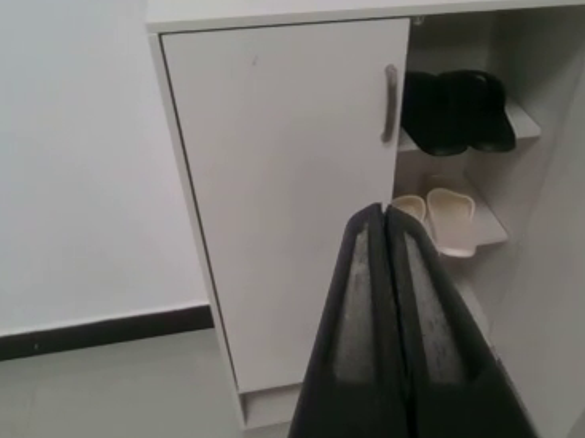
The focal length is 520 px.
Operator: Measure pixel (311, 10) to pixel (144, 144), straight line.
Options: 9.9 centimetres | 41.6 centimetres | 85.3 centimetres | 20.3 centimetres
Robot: 41.6 centimetres
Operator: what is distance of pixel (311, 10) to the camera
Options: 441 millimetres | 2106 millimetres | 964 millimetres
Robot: 441 millimetres
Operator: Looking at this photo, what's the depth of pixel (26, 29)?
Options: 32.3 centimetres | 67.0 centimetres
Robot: 67.0 centimetres
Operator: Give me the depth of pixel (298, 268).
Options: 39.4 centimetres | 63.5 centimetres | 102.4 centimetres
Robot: 63.5 centimetres
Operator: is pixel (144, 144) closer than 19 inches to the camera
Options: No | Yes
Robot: No
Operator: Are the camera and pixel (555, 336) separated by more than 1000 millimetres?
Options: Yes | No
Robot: No
